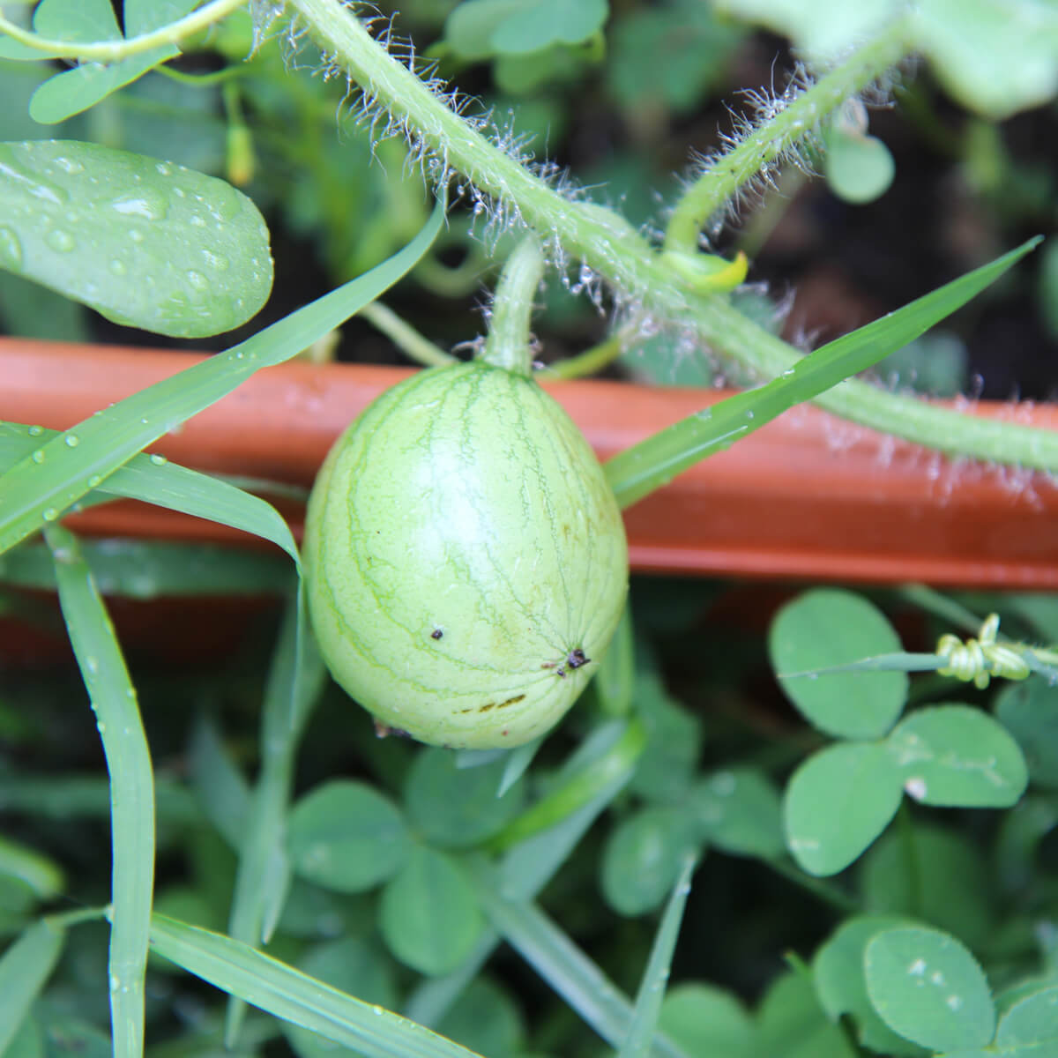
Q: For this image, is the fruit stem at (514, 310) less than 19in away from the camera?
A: Yes
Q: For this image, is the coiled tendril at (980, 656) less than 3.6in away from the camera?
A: No
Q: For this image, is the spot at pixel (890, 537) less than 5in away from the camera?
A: No
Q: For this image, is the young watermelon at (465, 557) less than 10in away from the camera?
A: Yes
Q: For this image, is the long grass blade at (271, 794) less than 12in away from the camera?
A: Yes
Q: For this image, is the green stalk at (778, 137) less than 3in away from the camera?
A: No
